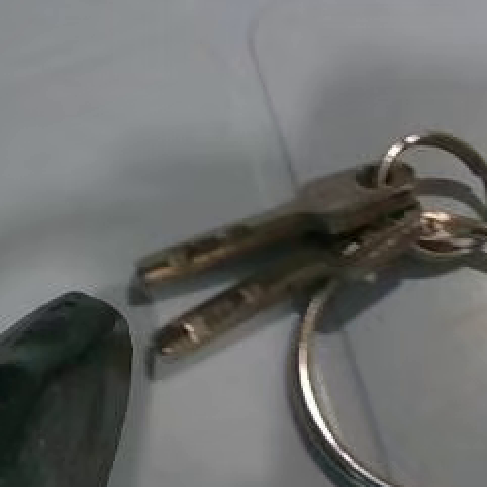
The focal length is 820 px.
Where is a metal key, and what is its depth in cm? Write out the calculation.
Location: (338, 203)
Endpoints: (137, 271), (415, 178)
Apparent size = √((415 − 137)² + (271 − 178)²) = 293 px
Actual size ≈ 3.9 cm
Distance = focal length × actual size ÷ apparent size = 820 × 3.9 ÷ 293 = 10.9 cm
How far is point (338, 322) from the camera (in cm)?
11.1
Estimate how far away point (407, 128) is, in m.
0.123
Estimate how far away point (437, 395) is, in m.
0.106
